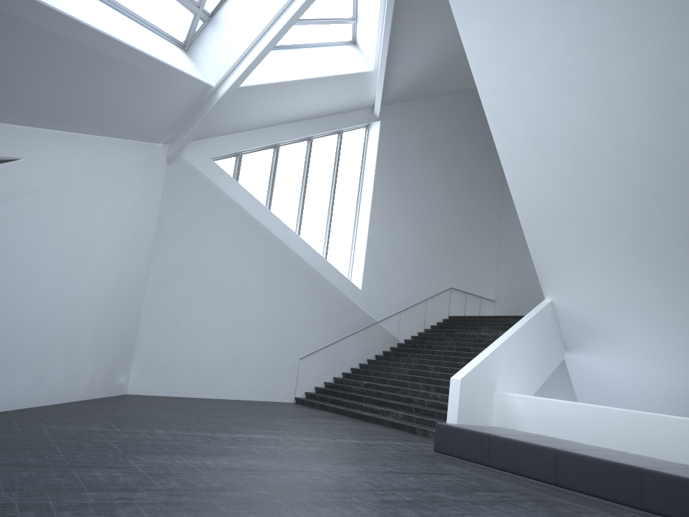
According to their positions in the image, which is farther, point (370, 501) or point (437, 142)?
point (437, 142)

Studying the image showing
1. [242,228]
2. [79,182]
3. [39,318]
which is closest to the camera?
[39,318]

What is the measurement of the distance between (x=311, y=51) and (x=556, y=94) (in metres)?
7.50

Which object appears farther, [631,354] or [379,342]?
[379,342]

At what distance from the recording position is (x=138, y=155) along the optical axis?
1331cm

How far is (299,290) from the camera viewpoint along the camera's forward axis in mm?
18319

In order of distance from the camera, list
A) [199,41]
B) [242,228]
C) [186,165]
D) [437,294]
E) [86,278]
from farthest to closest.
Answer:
[437,294]
[242,228]
[186,165]
[199,41]
[86,278]

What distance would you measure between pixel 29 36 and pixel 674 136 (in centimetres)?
984

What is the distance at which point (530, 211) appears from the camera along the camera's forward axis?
49.9 feet

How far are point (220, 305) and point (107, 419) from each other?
262 inches

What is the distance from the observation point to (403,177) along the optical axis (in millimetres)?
22152

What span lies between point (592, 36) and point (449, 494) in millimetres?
7825

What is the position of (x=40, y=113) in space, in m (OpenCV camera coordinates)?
(-4.52, -2.16, 9.25)

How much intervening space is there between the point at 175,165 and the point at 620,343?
1223cm

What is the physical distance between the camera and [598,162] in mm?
12299

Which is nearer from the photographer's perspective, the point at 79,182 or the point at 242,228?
the point at 79,182

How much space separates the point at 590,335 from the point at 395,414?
6.30 meters

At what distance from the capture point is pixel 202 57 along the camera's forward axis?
13.7 m

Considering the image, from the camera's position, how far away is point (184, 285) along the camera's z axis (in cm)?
1550

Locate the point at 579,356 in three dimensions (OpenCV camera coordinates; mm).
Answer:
(6933, 2892, 18316)

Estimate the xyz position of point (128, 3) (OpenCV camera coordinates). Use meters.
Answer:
(-3.67, -4.35, 10.58)

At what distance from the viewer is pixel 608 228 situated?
44.0 ft

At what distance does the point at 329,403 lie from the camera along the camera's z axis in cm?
1707
